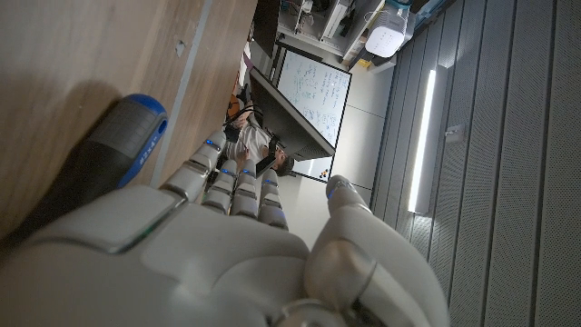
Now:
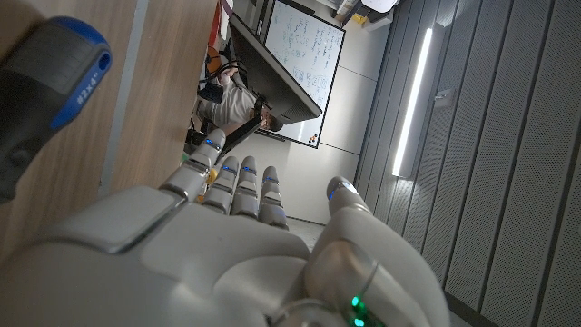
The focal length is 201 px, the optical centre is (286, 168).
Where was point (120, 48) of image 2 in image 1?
[167, 109]
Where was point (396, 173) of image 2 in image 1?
[412, 208]
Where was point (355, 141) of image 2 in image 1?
[367, 176]
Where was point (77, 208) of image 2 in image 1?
hidden
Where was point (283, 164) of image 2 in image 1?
[295, 200]
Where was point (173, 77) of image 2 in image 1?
[203, 126]
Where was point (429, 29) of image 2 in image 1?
[433, 71]
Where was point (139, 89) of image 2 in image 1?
[176, 140]
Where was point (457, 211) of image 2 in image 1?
[484, 251]
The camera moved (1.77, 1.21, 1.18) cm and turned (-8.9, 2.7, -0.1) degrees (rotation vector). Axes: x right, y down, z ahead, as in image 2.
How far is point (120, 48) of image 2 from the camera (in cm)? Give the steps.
In image 1: (167, 109)
Lens distortion: small, but non-square pixels can throw off triangulation
Estimated depth ≈ 19.4 cm
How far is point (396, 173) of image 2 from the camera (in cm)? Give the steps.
In image 1: (412, 208)
Lens distortion: small
Without the rotation = (412, 208) rotated by (8.9, -2.7, 0.1) degrees = (397, 176)
Shift in y = 176 − 173 = 3 px, too small to triangulate
Estimated depth ≈ 173.9 cm
